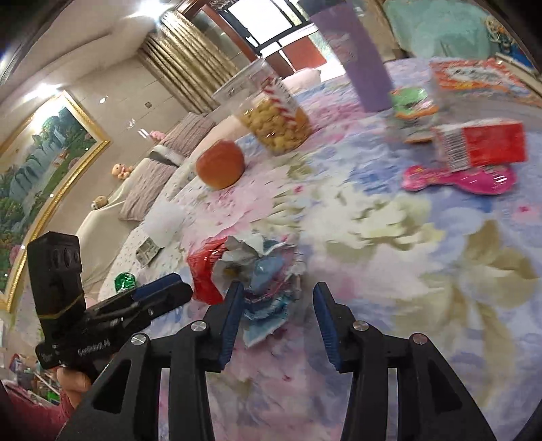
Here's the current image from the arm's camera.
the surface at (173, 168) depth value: 71 in
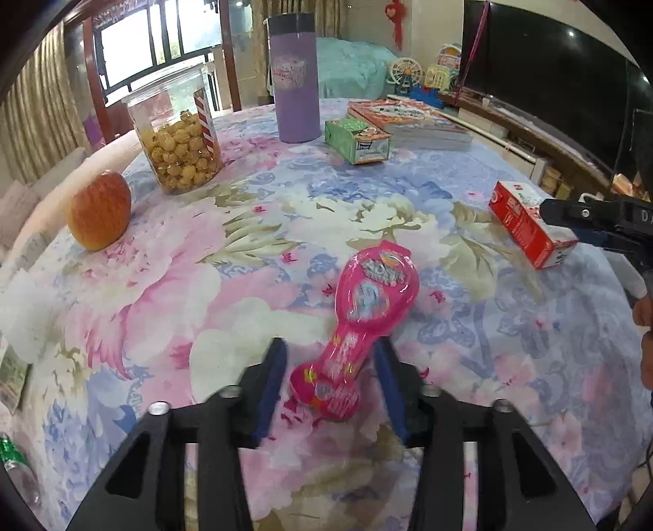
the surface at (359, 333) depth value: 4 in
